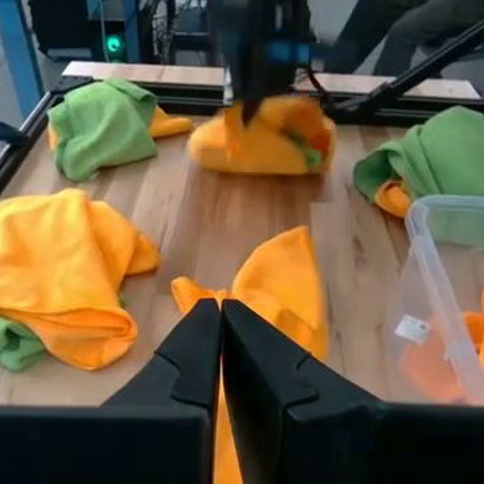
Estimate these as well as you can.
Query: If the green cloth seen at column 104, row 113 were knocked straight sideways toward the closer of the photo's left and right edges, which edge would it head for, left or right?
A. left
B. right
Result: A.
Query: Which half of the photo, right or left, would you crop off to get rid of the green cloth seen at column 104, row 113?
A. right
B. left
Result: B.
